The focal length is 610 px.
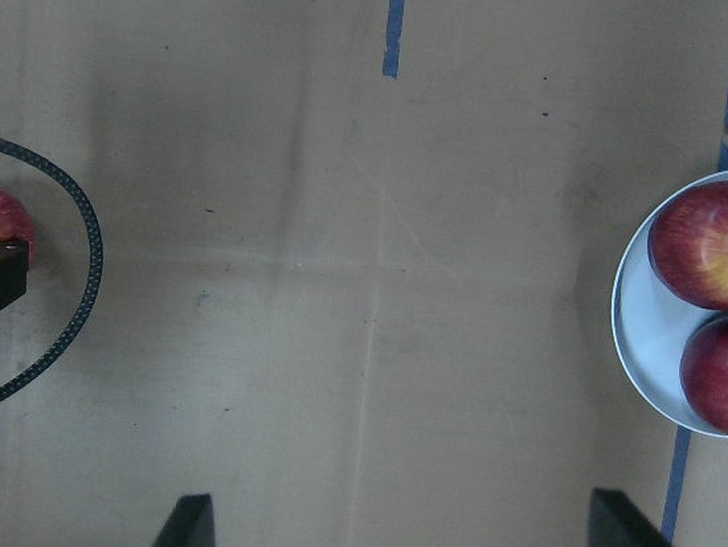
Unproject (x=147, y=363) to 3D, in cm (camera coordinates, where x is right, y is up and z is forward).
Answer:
(-15.3, -6.4, 43.1)

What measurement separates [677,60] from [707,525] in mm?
332

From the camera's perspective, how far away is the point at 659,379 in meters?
0.431

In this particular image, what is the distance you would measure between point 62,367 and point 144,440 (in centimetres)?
7.8

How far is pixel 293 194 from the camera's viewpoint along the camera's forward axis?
0.422 m

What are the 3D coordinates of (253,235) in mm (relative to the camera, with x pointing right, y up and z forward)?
(-77, 27, 424)

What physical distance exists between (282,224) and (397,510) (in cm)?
22.2

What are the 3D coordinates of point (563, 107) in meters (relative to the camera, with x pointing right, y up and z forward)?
(0.135, 0.112, 0.418)

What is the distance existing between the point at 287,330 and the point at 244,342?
0.105 feet

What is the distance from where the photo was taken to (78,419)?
0.435m

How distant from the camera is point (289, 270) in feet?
1.400

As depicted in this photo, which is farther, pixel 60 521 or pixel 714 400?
pixel 60 521

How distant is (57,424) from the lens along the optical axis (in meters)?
0.435

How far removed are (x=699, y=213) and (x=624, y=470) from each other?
0.633 feet

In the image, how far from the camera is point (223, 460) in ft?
1.437

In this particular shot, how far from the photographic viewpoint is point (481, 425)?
0.437m

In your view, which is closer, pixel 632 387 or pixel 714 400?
pixel 714 400

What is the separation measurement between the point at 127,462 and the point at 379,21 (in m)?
0.356

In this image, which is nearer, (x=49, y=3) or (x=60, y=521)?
(x=49, y=3)

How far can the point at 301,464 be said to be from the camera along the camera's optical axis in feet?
1.439

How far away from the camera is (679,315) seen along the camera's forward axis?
428mm
